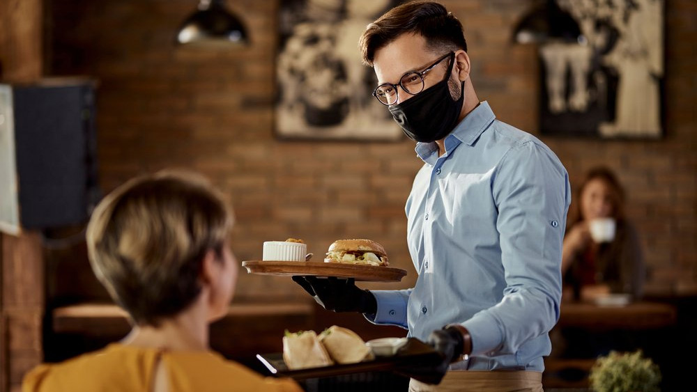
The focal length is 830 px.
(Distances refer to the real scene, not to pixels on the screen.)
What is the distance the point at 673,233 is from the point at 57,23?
4.55m

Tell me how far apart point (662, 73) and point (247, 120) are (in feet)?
9.67

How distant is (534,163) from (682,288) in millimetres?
4702

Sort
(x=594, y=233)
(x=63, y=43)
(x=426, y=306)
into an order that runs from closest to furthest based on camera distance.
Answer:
(x=426, y=306), (x=594, y=233), (x=63, y=43)

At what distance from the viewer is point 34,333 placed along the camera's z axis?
15.9ft

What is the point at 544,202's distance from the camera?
1.67m

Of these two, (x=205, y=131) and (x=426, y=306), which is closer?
(x=426, y=306)

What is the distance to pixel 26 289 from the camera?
4883 millimetres

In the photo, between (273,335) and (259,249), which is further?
(259,249)

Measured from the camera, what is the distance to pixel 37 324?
15.9 feet

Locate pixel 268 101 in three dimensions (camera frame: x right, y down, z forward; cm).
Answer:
(-55, -65, 570)

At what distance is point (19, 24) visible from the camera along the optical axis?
4871 mm

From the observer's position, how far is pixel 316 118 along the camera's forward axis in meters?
5.67

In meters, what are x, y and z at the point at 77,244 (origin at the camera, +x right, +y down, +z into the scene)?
(-1.83, 0.33, 5.59)

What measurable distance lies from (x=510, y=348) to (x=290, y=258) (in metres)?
0.84

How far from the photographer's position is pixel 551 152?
1.79 metres

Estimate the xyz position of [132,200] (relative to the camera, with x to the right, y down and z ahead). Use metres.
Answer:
(-0.34, 0.01, 1.29)

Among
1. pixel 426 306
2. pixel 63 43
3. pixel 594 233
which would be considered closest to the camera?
pixel 426 306

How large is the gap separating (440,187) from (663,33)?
4.62 metres

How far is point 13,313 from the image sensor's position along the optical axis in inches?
192

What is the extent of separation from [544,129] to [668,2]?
4.31ft

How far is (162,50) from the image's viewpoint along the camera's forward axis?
5.68 metres
